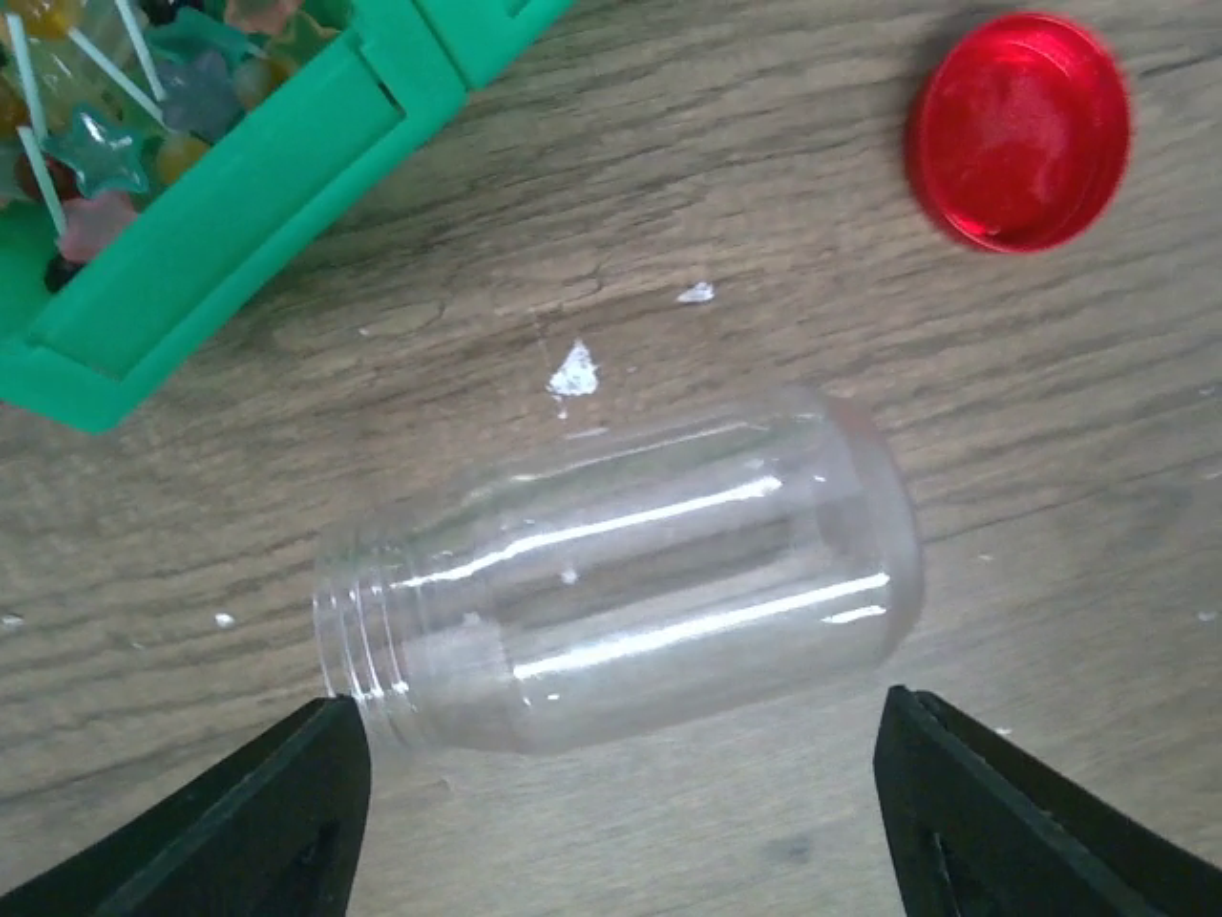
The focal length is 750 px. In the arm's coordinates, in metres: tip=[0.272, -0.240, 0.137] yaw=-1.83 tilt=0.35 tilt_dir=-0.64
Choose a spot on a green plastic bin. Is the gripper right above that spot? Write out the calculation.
Green plastic bin: pixel (86, 352)
Where the gripper would land: (564, 536)
Error right in the image: about -0.106 m
Error up in the image: about 0.054 m
Image right, in the arm's axes = (cos(yaw), sin(yaw)) = (cos(-1.83), sin(-1.83)) = (-0.256, -0.967)
Image up, in the arm's axes = (-sin(yaw), cos(yaw)) = (0.967, -0.256)
Move = error right * image right + error up * image up = -0.106 * (-0.256, -0.967) + 0.054 * (0.967, -0.256) = (0.079, 0.089) m
Target = tip + move = (0.272, -0.240) + (0.079, 0.089) = (0.351, -0.151) m
Length of the move = sqrt(0.079^2 + 0.089^2) = 0.119 m
Lined up (within 0.02 m)? 0.119 >= 0.02, so no
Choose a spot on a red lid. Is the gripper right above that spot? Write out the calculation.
Red lid: pixel (1020, 119)
Where the gripper would land: (564, 536)
Error right in the image: about 0.138 m
Error up in the image: about 0.121 m
Image right, in the arm's axes = (cos(yaw), sin(yaw)) = (cos(-1.83), sin(-1.83)) = (-0.256, -0.967)
Image up, in the arm's axes = (-sin(yaw), cos(yaw)) = (0.967, -0.256)
Move = error right * image right + error up * image up = 0.138 * (-0.256, -0.967) + 0.121 * (0.967, -0.256) = (0.082, -0.164) m
Target = tip + move = (0.272, -0.240) + (0.082, -0.164) = (0.354, -0.404) m
Length of the move = sqrt(0.082^2 + (-0.164)^2) = 0.183 m
Lined up (within 0.02 m)? 0.183 >= 0.02, so no
